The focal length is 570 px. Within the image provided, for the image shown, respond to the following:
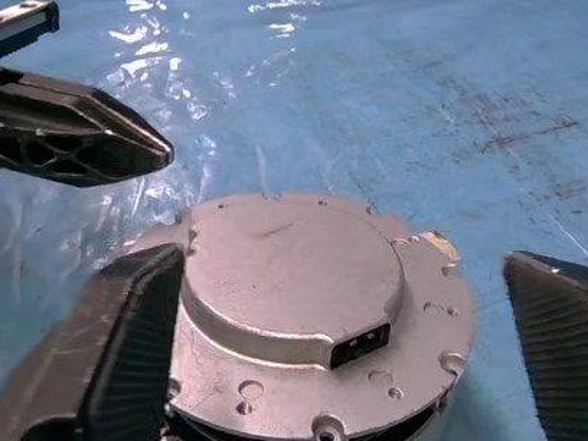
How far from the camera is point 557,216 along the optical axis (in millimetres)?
235

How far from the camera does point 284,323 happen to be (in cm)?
12.7

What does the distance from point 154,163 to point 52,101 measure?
35mm

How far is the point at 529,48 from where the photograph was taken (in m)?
0.345

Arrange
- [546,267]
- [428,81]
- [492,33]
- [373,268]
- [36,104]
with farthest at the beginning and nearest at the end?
[492,33] > [428,81] > [36,104] > [373,268] > [546,267]

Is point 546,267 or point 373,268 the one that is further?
point 373,268

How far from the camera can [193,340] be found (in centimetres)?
13.3

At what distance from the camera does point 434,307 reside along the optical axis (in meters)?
0.144

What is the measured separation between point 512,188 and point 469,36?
0.505ft

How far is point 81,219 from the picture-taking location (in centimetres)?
24.8

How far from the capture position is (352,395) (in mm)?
124

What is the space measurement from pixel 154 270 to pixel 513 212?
190 mm

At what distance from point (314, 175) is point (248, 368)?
0.149m

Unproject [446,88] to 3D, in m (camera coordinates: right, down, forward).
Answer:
(0.084, -0.073, 0.315)

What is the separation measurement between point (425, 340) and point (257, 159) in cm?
15.9

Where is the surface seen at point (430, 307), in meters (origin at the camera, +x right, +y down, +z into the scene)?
(0.034, 0.022, 0.145)

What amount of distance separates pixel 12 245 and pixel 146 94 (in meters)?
0.129

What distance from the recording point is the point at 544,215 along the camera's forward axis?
23.6 centimetres

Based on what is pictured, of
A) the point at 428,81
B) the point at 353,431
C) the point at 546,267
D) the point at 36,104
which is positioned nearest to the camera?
the point at 546,267

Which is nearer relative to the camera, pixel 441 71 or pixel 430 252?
pixel 430 252

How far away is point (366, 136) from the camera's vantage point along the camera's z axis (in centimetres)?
28.6

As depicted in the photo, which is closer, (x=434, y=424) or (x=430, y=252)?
(x=434, y=424)

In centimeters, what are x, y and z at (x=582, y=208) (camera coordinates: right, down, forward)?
(12.0, -0.5, 23.8)
